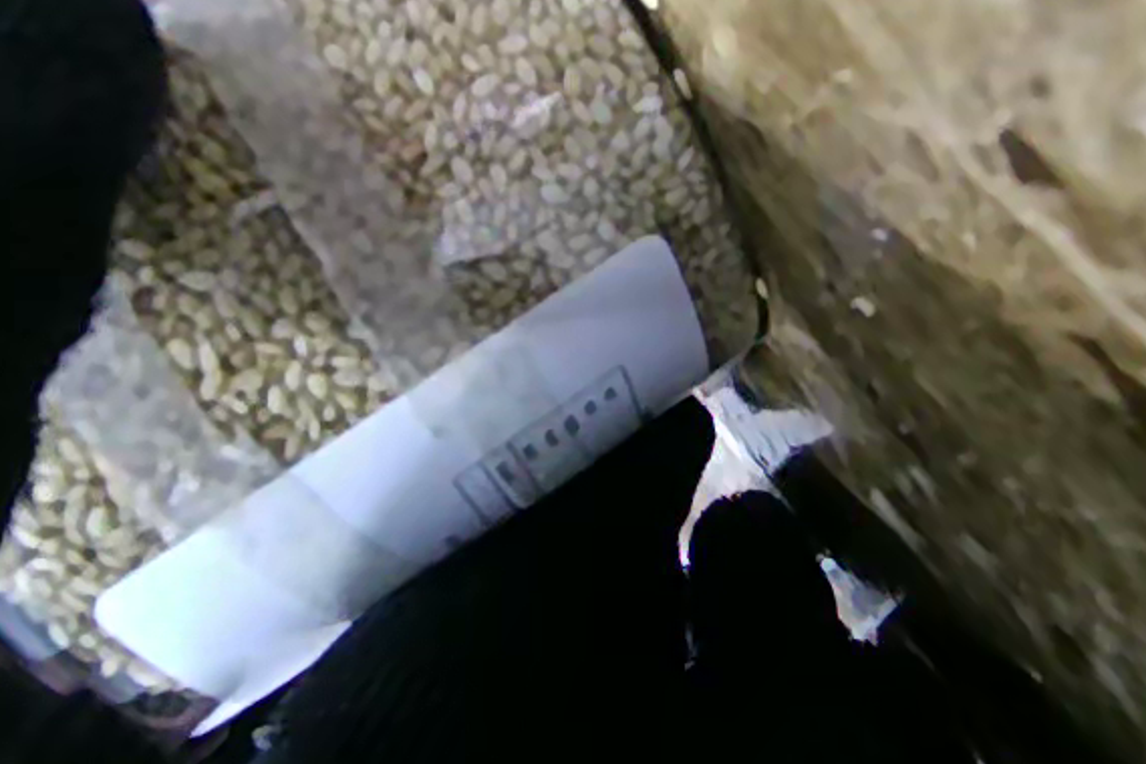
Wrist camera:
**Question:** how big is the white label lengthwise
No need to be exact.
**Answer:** Roughly 61 mm.

